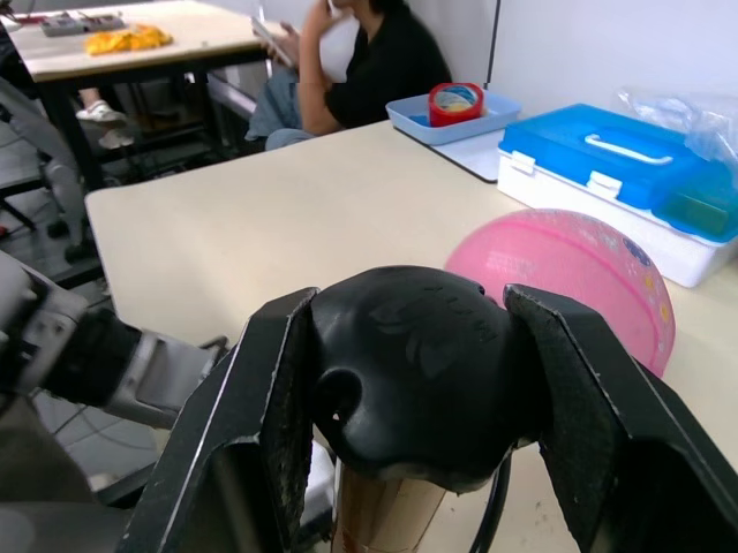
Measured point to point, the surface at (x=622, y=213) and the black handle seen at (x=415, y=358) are 54.7 centimeters apart.
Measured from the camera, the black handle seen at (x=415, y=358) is 7.4 centimeters away.
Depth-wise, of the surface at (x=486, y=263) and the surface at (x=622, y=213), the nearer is the surface at (x=486, y=263).
